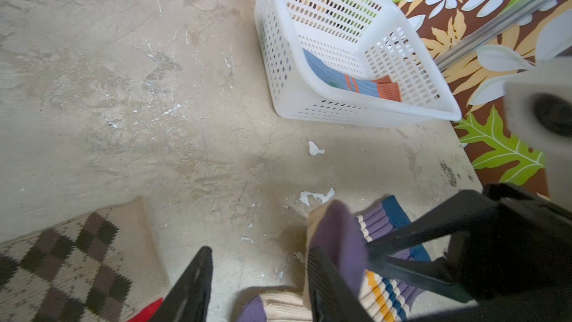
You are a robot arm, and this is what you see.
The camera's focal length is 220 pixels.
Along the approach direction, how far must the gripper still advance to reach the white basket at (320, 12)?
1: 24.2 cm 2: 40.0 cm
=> 2
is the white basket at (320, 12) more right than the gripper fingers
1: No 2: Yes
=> 2
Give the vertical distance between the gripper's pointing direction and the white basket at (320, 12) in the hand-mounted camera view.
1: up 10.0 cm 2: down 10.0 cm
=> 1
